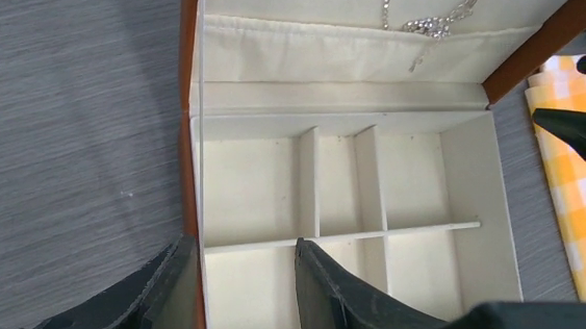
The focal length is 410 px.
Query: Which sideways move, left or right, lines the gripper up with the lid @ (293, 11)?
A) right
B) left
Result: A) right
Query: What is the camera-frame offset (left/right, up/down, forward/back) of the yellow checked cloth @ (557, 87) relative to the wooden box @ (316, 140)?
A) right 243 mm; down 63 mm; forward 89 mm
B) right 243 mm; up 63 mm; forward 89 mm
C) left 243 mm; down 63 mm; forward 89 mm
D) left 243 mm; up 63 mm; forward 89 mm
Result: B) right 243 mm; up 63 mm; forward 89 mm
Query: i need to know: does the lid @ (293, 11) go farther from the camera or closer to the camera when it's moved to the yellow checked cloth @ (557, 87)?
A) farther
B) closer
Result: A) farther
